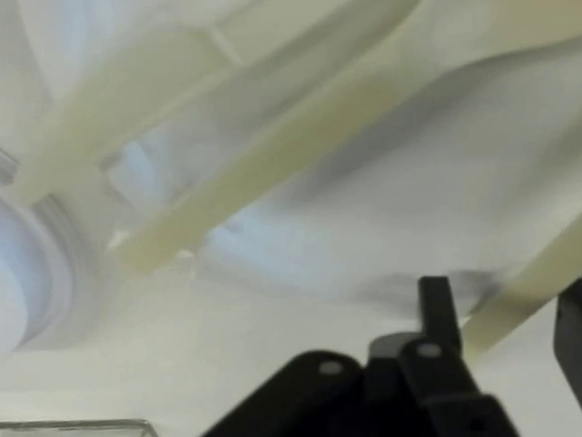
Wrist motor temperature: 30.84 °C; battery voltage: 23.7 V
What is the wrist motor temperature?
It is 30.84 °C.
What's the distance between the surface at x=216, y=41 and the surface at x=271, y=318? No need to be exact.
9 centimetres
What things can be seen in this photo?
There are long pale cream items that look like plastic utensils, some clear wrapping, a rounded whitish object, part of a thin-rimmed object and a black gripper on a white surface.
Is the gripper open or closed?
The gripper looks open, with a gap between its fingers.
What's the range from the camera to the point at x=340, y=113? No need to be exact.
15 centimetres
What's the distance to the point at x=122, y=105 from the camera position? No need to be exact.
16 centimetres
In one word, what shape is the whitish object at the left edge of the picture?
Round
